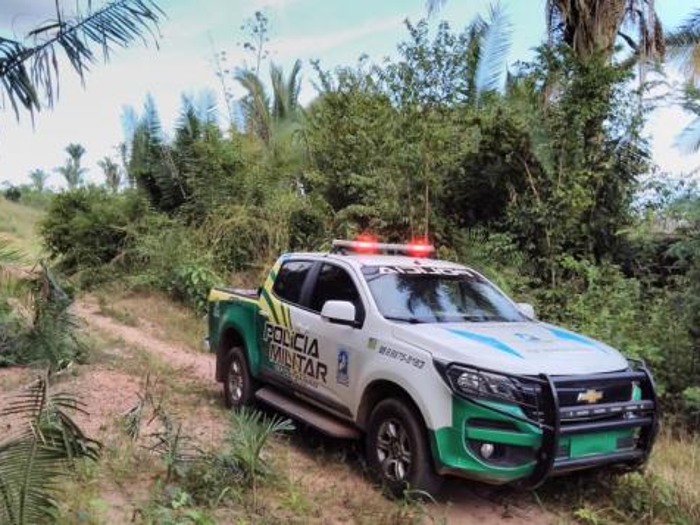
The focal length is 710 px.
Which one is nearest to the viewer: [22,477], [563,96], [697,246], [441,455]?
[22,477]

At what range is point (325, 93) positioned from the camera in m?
17.3

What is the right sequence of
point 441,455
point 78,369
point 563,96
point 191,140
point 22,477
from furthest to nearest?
1. point 191,140
2. point 563,96
3. point 78,369
4. point 441,455
5. point 22,477

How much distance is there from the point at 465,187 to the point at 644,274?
3.60 meters

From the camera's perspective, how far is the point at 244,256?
15069mm

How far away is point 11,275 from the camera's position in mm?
5717

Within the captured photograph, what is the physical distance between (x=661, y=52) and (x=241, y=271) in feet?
32.2

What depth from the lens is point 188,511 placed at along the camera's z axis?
14.8 ft

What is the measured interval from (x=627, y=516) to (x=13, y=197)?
48052 millimetres

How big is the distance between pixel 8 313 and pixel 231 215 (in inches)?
263

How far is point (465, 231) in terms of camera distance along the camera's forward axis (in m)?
12.8

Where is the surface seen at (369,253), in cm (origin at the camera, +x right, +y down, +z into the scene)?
(20, -9, 724)

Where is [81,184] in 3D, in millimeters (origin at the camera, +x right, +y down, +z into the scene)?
(-8032, -2333, 21191)

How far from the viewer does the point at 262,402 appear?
7068mm

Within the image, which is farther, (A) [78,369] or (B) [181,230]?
(B) [181,230]

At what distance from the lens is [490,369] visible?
15.3 feet

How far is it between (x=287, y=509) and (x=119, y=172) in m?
18.9

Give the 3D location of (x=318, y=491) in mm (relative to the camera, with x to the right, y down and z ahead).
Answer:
(-237, 1718, 5291)

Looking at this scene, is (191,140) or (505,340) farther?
(191,140)

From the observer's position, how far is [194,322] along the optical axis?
1325 cm

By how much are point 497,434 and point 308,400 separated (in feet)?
7.31

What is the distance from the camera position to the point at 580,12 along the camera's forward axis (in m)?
12.7

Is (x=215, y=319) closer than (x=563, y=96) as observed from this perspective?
Yes
